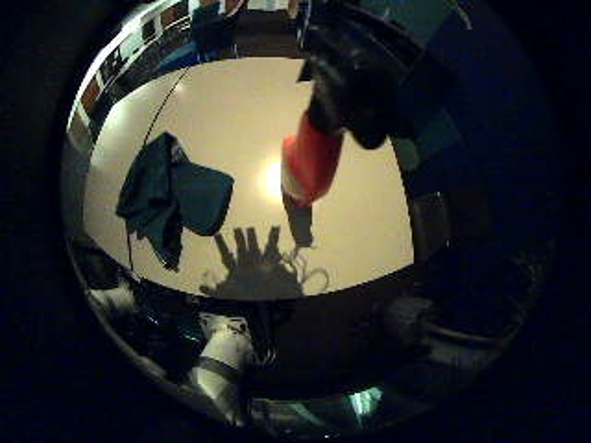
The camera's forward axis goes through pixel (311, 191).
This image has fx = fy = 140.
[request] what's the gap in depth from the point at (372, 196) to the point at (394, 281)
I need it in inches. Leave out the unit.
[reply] 32.6
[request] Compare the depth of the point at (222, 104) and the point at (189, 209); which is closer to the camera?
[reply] point at (189, 209)
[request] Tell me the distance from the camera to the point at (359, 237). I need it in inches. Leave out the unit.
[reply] 12.1
